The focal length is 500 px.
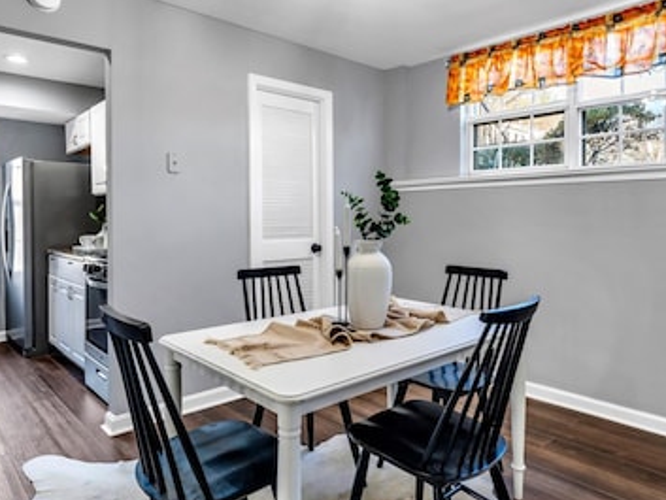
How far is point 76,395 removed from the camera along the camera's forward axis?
3.42 meters

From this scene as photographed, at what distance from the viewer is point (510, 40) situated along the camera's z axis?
10.8ft

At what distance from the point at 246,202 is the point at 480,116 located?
71.0 inches

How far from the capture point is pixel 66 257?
382cm

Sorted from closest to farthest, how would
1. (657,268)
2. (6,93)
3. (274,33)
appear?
1. (657,268)
2. (274,33)
3. (6,93)

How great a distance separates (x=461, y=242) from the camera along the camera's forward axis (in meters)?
3.63

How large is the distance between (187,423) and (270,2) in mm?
2445

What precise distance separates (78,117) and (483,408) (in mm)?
4230

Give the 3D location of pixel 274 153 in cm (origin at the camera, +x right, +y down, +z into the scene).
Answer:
(-41, -67, 346)

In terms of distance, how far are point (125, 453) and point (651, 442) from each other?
8.89 feet

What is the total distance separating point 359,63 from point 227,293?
2080 millimetres

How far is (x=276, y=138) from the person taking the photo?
11.4 feet

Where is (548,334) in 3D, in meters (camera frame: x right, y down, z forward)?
(1.36, 0.53, 3.22)

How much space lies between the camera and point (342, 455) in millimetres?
2547

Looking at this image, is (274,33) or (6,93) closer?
(274,33)

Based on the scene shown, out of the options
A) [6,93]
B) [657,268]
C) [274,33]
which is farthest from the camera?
[6,93]

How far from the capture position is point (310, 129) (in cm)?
369

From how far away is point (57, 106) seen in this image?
4.47 meters

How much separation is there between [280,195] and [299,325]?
167 centimetres

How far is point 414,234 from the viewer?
13.0ft

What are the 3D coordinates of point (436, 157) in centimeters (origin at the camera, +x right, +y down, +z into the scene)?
(80, -72, 386)

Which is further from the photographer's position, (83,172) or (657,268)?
(83,172)

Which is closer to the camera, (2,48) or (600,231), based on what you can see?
(600,231)
